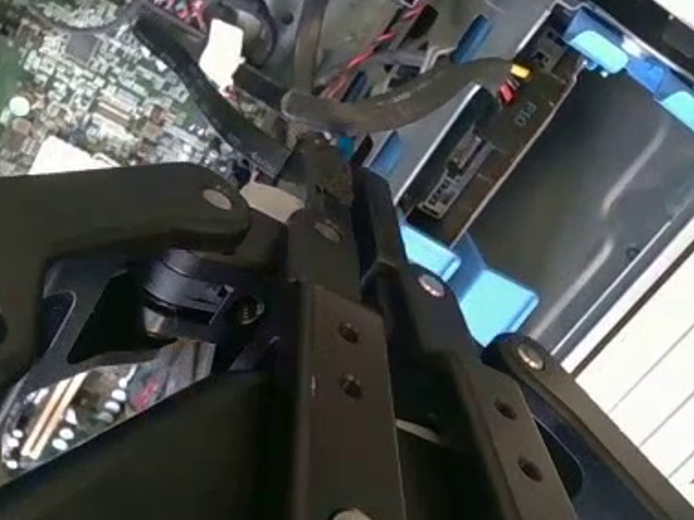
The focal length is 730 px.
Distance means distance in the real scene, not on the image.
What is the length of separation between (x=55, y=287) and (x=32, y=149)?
0.261 metres

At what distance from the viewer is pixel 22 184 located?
88mm

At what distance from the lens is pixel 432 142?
209 mm

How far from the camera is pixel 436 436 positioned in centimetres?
9.5

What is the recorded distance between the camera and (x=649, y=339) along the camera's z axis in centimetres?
45.2

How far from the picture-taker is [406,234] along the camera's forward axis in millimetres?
209

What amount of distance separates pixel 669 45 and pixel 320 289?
14.6 centimetres

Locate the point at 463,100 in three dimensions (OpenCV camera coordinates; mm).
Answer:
(32, -45, 202)

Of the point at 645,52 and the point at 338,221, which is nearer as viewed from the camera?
the point at 338,221

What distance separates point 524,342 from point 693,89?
11.6cm

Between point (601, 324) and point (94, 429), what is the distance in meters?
0.288

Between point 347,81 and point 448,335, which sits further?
point 347,81

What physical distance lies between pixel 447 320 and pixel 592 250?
0.458ft

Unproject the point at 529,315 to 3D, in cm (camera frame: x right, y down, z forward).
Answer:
(6.2, 1.8, 25.0)

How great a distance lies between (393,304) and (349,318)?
0.026 meters

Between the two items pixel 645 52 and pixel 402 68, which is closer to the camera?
pixel 645 52

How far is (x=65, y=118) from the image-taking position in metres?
0.314

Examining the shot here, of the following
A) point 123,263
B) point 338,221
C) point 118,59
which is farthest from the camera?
point 118,59

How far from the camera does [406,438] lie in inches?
3.64

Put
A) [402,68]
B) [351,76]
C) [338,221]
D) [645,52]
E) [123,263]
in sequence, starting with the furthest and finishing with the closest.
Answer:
[351,76]
[402,68]
[645,52]
[338,221]
[123,263]

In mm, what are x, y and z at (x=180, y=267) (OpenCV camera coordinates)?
(-24, 1, 102)

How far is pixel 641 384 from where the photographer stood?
469mm

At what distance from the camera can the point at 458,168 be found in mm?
207
